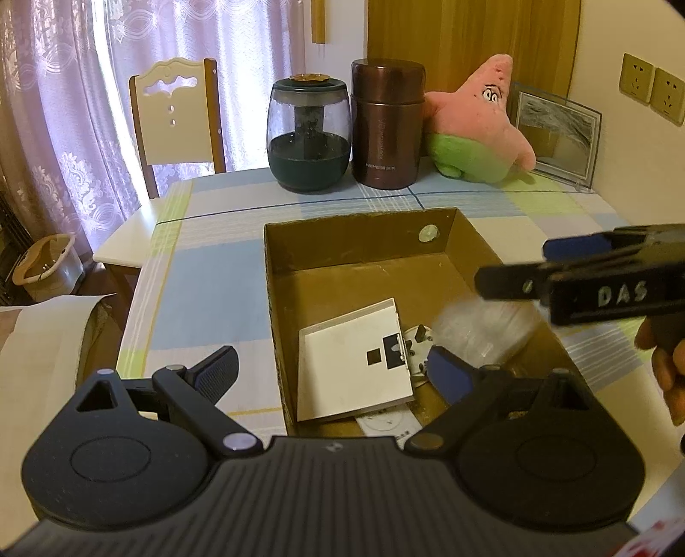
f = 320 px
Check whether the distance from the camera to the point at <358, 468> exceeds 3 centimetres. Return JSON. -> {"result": true}
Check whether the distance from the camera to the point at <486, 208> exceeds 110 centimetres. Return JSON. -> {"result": false}
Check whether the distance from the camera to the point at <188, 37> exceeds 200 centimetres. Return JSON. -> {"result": false}
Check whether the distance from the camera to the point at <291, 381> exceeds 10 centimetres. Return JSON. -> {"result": true}
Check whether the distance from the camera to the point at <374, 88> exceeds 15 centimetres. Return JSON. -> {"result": true}
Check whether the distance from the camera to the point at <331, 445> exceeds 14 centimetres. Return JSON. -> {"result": false}
